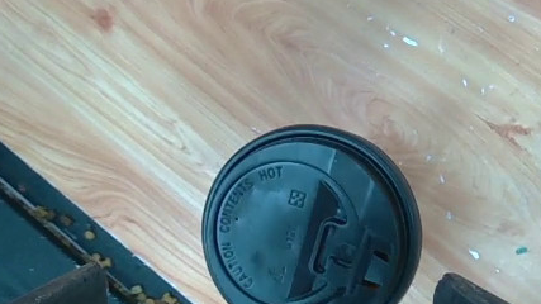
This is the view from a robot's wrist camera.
distance from fingertips to the black lid? Measure in cm. Tell me briefly.

roughly 6.4cm

